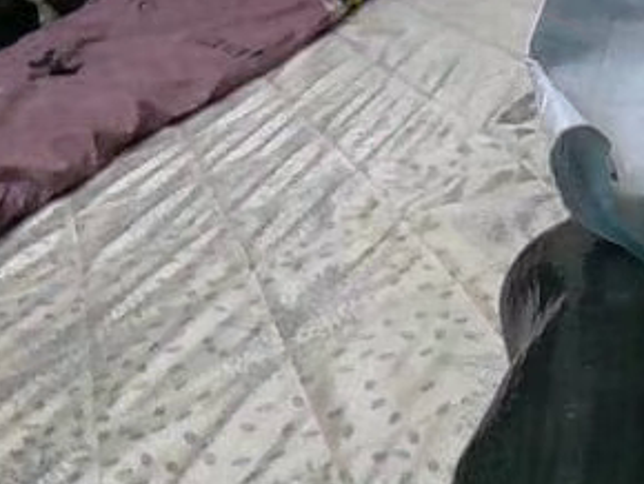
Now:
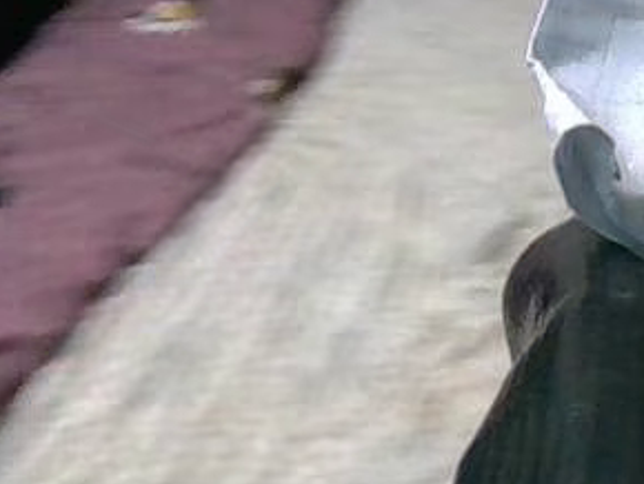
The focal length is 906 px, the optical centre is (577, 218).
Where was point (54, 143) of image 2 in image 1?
[136, 30]
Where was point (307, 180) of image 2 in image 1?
[355, 59]
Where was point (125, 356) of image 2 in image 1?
[124, 196]
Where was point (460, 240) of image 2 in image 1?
[491, 104]
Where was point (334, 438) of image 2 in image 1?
[286, 268]
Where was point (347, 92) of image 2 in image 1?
out of view
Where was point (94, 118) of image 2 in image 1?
[179, 12]
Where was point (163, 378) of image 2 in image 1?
[149, 214]
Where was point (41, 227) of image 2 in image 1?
[91, 90]
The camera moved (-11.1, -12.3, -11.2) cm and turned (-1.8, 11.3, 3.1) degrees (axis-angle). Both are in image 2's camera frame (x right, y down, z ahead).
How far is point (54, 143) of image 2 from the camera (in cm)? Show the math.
Match in image 1: (136, 30)
Lens distortion: small
With the camera's turn undone = (136, 30) rotated by (1.8, -11.3, -3.1) degrees = (-129, 6)
Parallax in x = -129 - 54 = -183 px
Pixels from centre = -129 - 577 = -706 px
Depth = (focal length * move right - pixels from centre * move ahead) / parallax = (906 * (-11.1) - (-706) * (-11.2)) / (-183) = (-10056.6 - 7907.2) / (-183) = -17963.8 / (-183) = 98.2 cm
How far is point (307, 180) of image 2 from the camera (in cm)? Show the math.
Match in image 1: (355, 59)
Lens distortion: small
With the camera's turn undone = (355, 59) rotated by (1.8, -11.3, -3.1) degrees = (141, 35)
Parallax in x = 141 - 307 = -166 px
Pixels from centre = 141 - 577 = -436 px
Depth = (focal length * move right - pixels from centre * move ahead) / parallax = (906 * (-11.1) - (-436) * (-11.2)) / (-166) = (-10056.6 - 4883.2) / (-166) = -14939.8 / (-166) = 90.0 cm
